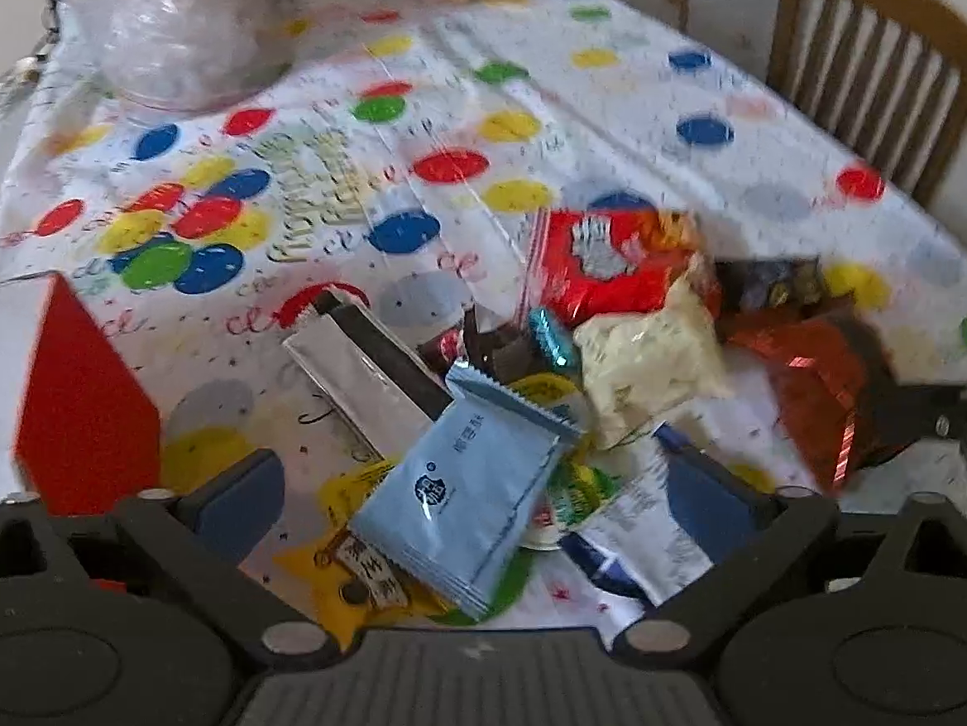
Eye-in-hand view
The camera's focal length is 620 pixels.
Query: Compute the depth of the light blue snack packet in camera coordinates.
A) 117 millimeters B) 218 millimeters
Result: B) 218 millimeters
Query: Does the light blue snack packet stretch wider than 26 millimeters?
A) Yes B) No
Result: A) Yes
